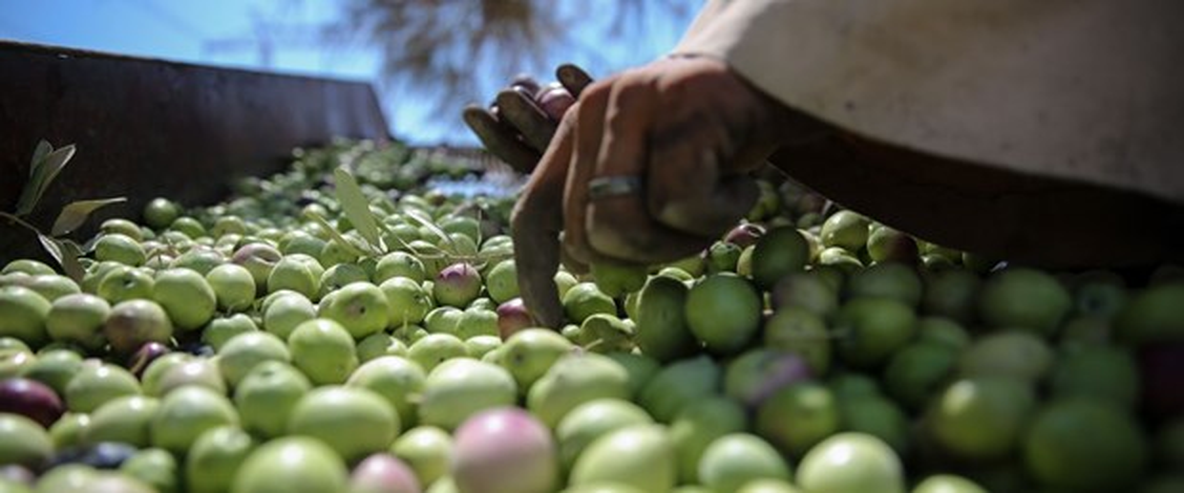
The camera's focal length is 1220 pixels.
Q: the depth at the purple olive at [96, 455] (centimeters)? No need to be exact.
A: 27 centimeters.
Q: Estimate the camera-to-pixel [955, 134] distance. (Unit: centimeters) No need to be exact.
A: 28 centimeters.
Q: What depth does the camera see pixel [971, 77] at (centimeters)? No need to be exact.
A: 28 centimeters.
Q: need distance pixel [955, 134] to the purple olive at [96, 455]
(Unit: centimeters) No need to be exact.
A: 21 centimeters.
